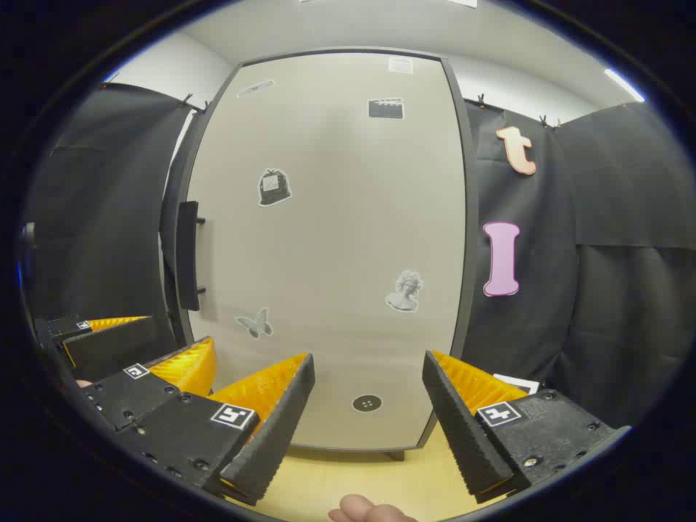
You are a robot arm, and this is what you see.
(1) How far is the handle at (186,255) from me, looking through this camera (inches)? Digits only.
Solution: 8
(2) Can you tell how far the point at (468,268) is from the camera (inches)? Digits only.
Solution: 8
(3) camera to the point at (528,233) distance pls
(Unit: inches) Digits only.
Solution: 28
(4) Which of the point at (486,127) or the point at (246,163) is the shorter distance from the camera?
Solution: point at (246,163)
(5) What's the depth of the point at (221,234) in this frame (inches)? Digits only.
Solution: 10
